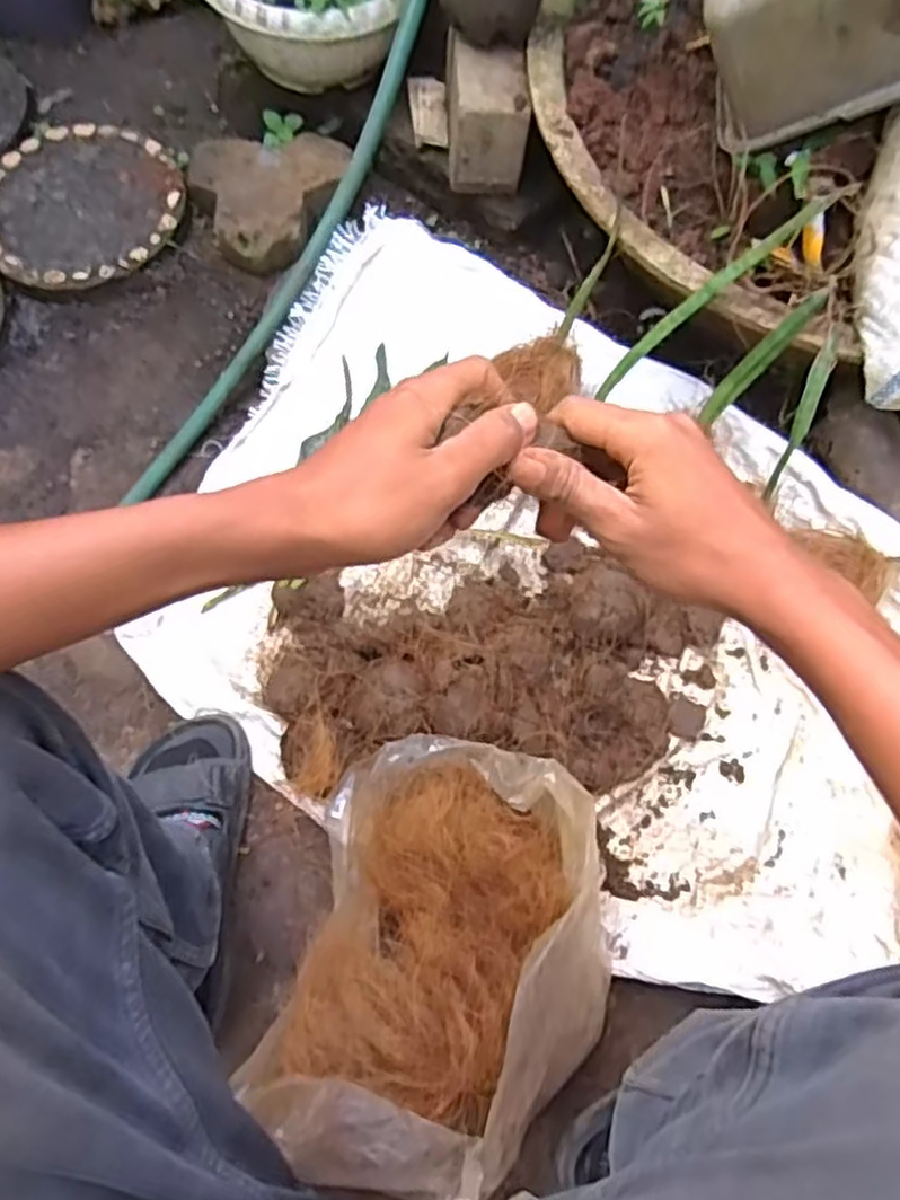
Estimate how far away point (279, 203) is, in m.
0.927
